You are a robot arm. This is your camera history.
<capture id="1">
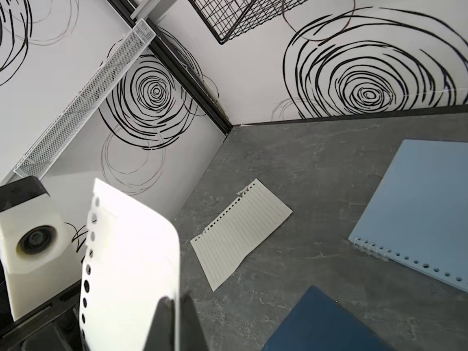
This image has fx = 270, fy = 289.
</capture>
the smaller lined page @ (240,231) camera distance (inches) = 23
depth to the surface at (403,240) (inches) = 16
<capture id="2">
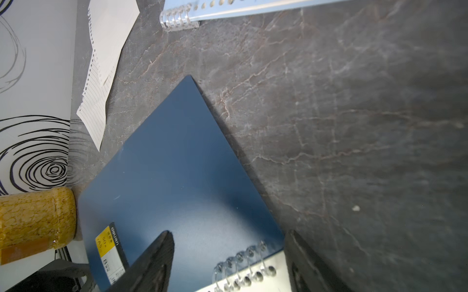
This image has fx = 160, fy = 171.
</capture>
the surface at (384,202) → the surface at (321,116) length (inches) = 2
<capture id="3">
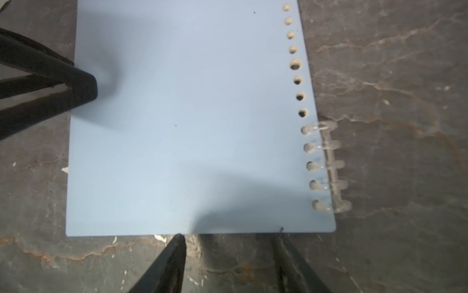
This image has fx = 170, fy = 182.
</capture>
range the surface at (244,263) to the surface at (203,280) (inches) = 1
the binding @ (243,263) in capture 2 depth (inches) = 4
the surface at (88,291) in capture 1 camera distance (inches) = 5
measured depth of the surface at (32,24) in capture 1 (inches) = 21
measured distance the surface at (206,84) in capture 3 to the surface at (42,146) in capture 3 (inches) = 6
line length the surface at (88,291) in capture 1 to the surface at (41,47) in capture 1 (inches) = 26
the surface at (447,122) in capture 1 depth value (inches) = 19
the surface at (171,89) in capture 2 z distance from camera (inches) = 7
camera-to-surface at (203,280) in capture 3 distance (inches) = 4
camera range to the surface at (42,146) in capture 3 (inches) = 6
